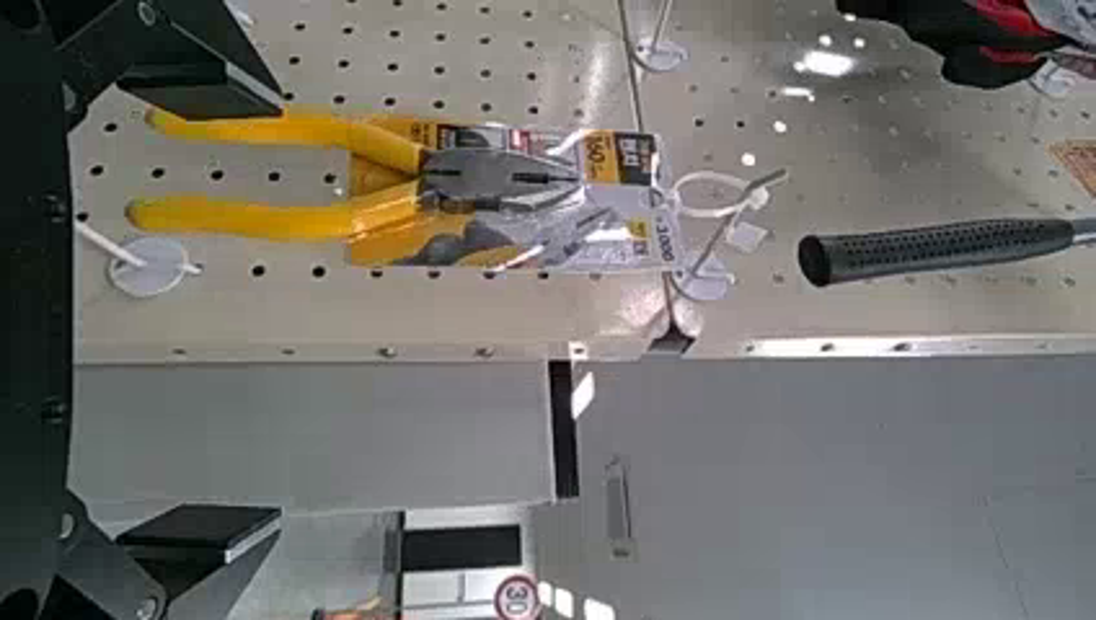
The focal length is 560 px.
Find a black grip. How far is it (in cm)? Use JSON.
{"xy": [926, 254], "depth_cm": 25.3}
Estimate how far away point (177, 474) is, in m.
0.260
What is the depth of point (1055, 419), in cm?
113.5
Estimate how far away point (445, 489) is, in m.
0.279
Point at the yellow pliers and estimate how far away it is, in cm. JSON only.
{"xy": [285, 223], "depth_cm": 19.4}
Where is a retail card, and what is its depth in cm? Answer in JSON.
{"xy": [621, 166], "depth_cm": 24.4}
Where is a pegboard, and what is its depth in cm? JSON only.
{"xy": [412, 311], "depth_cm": 28.5}
